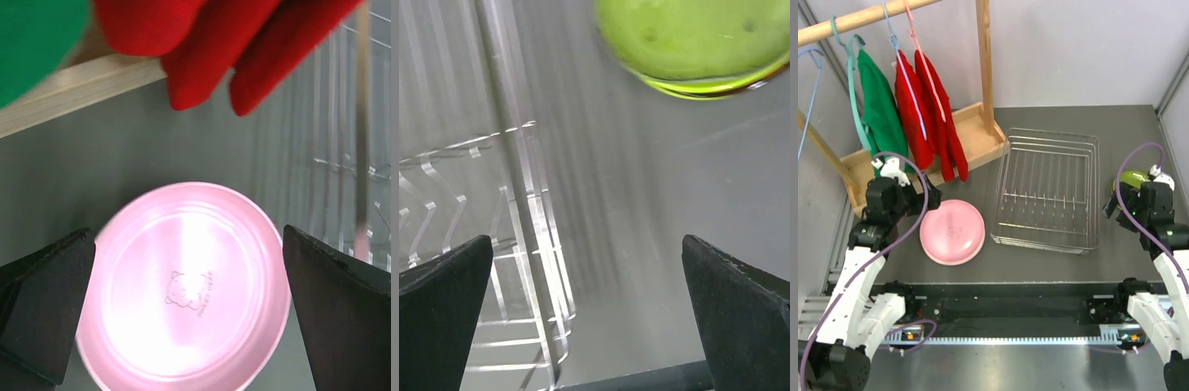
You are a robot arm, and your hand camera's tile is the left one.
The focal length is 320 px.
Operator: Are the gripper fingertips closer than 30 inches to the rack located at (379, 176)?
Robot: Yep
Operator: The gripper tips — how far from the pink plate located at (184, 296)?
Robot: Approx. 172 millimetres
